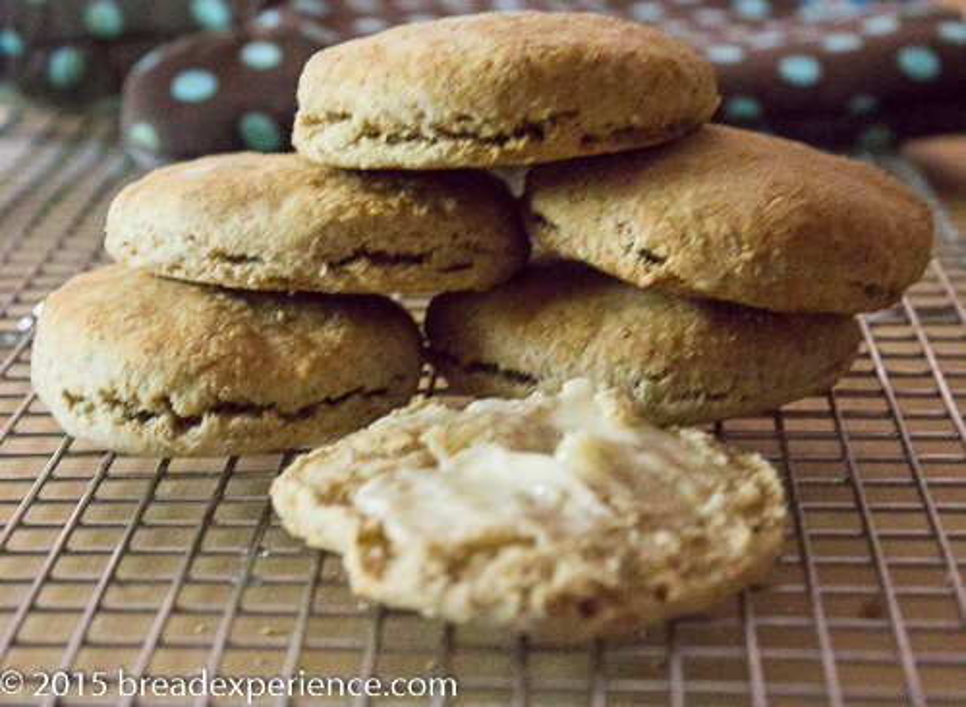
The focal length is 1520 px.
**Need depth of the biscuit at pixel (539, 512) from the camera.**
21cm

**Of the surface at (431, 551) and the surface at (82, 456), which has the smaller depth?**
the surface at (431, 551)

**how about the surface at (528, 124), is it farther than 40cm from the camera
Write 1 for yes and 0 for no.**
0

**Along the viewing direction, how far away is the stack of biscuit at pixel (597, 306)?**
26cm

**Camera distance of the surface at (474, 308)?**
27cm

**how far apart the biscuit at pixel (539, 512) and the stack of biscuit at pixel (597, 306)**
6cm

